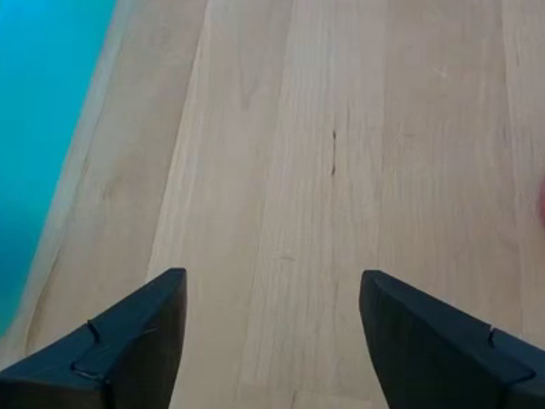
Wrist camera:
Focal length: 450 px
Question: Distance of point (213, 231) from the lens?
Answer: Maybe 7.5 in.

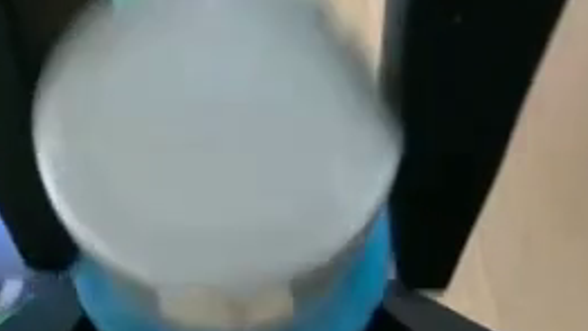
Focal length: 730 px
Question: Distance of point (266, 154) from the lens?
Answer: Maybe 2.0 in.

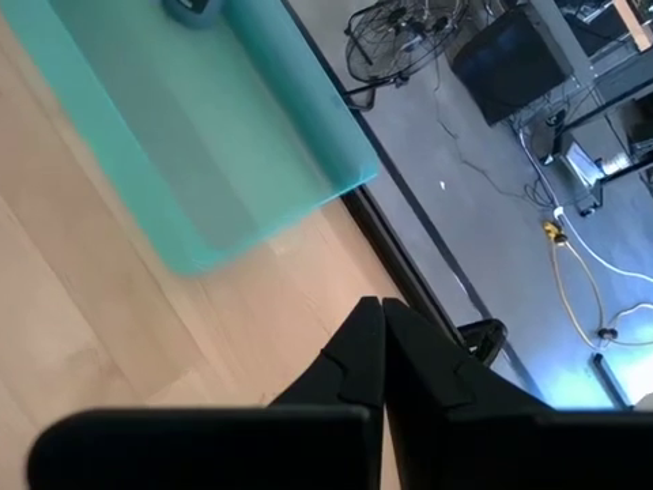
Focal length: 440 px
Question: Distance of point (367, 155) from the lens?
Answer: Maybe 14.7 in.

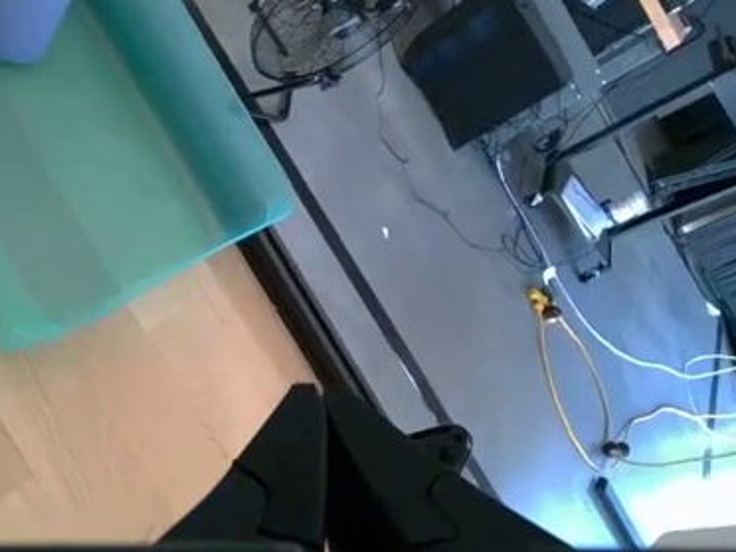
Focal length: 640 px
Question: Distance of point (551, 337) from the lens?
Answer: Maybe 110.2 in.

